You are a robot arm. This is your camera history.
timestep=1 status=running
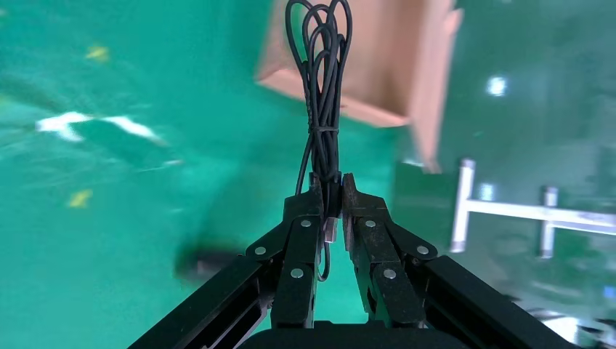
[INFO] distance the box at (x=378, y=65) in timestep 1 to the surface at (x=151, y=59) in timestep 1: 0.27m
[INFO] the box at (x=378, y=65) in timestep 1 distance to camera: 0.41m
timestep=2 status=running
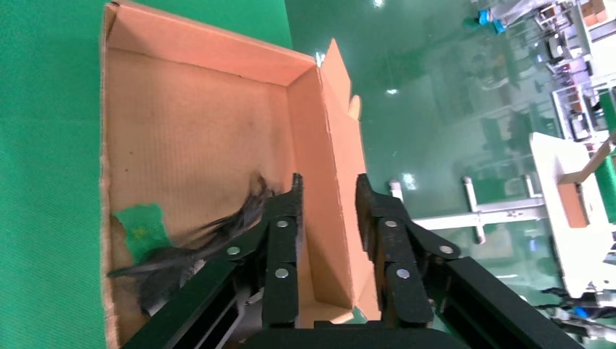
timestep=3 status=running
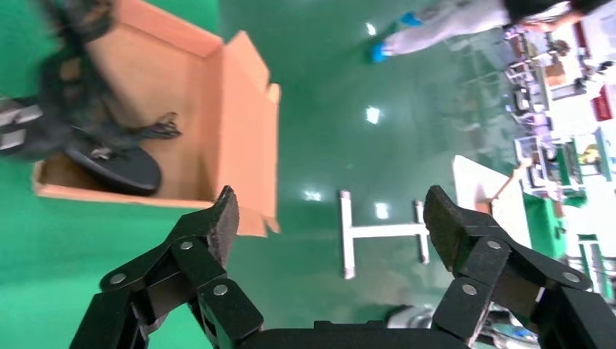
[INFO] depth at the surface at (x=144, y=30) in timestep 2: 0.23m
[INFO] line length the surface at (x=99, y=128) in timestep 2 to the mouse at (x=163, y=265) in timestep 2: 0.11m
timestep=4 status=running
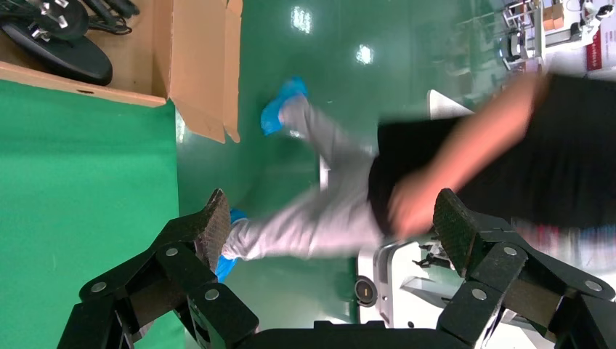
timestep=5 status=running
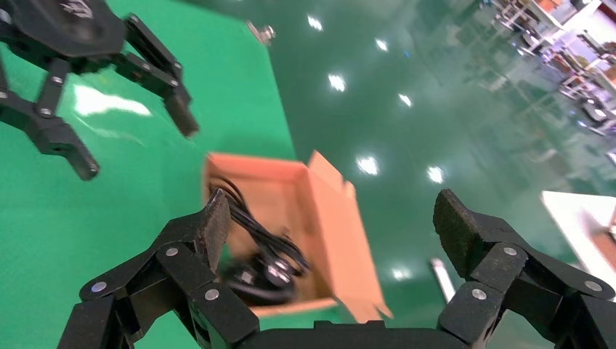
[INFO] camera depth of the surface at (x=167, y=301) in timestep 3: 0.10m
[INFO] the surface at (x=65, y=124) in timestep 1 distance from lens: 0.24m
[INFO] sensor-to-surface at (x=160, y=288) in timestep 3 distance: 0.09m
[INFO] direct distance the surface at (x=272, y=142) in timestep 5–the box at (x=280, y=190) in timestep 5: 0.11m
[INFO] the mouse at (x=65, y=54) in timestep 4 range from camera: 0.36m
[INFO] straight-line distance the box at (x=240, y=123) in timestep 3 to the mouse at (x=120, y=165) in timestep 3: 0.18m
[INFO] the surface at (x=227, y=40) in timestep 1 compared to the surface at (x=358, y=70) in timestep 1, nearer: The surface at (x=227, y=40) in timestep 1
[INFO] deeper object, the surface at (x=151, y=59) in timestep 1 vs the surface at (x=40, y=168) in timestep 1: The surface at (x=151, y=59) in timestep 1
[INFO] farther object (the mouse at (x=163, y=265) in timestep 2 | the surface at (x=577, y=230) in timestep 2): The surface at (x=577, y=230) in timestep 2
